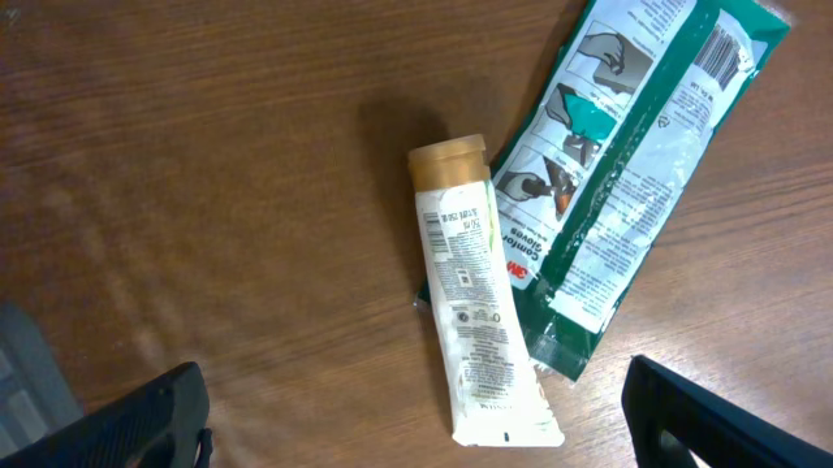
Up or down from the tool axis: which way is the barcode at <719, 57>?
up
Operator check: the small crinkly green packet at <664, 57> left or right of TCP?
right
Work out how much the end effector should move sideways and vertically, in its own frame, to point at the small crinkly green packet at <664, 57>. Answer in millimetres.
right by 170 mm, up by 55 mm
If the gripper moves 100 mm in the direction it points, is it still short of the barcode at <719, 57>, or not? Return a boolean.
true
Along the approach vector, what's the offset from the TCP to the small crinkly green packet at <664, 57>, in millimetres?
243 mm
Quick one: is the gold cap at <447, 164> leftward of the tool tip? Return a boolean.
false
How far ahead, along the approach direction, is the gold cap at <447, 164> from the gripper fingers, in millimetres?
163 mm
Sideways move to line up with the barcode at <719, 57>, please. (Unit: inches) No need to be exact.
right by 8 in
